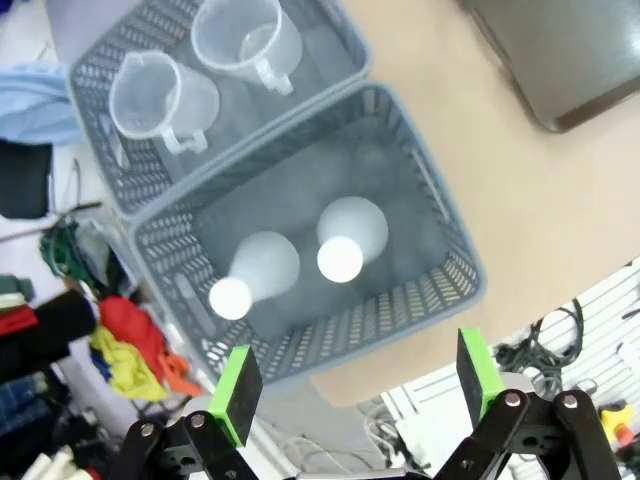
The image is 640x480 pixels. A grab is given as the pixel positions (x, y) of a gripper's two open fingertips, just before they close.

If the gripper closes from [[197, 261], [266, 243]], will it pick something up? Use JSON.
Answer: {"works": false, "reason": "misses"}

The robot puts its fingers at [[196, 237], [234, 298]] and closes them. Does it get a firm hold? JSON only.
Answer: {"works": false, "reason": "finger_hits_object"}

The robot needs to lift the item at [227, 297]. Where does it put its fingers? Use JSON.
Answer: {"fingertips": [[226, 262], [265, 308]]}

